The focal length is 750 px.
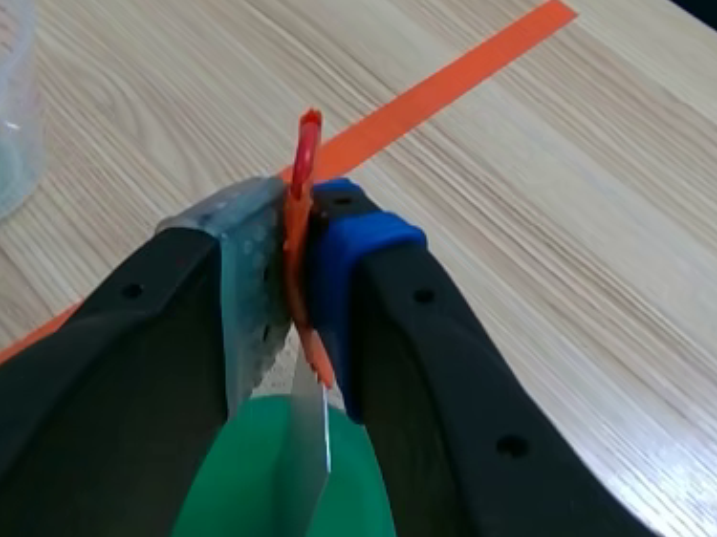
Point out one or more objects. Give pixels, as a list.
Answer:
- orange-red tag [304,146]

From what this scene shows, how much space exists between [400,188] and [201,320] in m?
0.255

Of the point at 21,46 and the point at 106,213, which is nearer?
the point at 21,46

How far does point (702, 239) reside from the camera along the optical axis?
35.3 centimetres

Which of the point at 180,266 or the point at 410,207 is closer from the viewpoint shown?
the point at 180,266

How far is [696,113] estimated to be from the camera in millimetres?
396

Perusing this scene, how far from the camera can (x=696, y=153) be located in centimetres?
38.1

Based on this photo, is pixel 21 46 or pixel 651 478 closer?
pixel 21 46

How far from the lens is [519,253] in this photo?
0.336m

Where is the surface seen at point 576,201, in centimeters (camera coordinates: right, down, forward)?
(10.4, -3.2, 35.5)

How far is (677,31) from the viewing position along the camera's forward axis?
430 millimetres

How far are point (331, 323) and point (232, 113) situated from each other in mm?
264

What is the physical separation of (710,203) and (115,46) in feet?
1.007

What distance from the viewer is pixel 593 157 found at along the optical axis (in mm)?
371

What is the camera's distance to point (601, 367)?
12.30 inches

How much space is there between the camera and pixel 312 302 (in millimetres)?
121

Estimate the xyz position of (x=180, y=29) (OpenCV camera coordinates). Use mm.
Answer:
(-93, -124, 381)

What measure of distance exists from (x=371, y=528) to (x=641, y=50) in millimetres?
314
